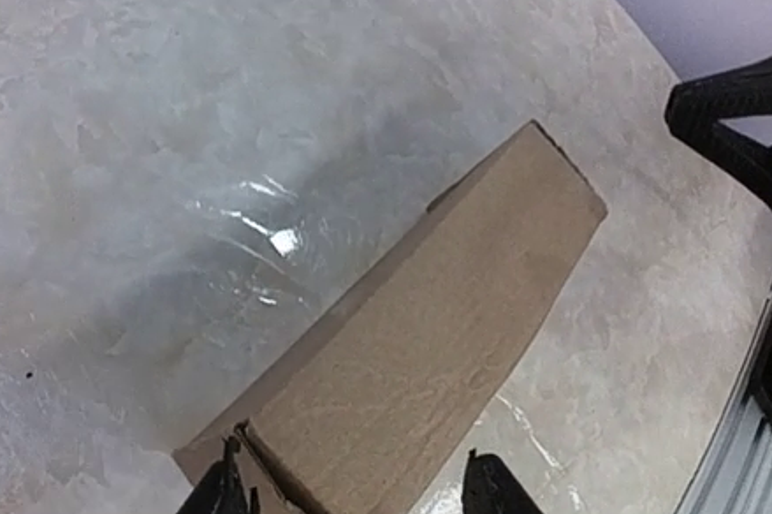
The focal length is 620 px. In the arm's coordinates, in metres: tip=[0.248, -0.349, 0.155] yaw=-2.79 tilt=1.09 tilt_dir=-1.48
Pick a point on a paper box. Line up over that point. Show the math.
Paper box: at (426, 342)
Spot straight below the gripper: (183, 505)
Error right in the image ≈ 0.051 m
Error up in the image ≈ 0.047 m
Image right, in the arm's axes = (cos(yaw), sin(yaw)) = (cos(-2.79), sin(-2.79)) = (-0.939, -0.344)
Image up, in the arm's axes = (-sin(yaw), cos(yaw)) = (0.344, -0.939)
Move = error right * image right + error up * image up = 0.051 * (-0.939, -0.344) + 0.047 * (0.344, -0.939) = (-0.032, -0.062) m
Goal = tip + move = (0.248, -0.349) + (-0.032, -0.062) = (0.216, -0.411) m
Length of the move = sqrt((-0.032)^2 + (-0.062)^2) = 0.070 m
Lined up before moving (within 0.02 m)? 0.070 >= 0.02, so no
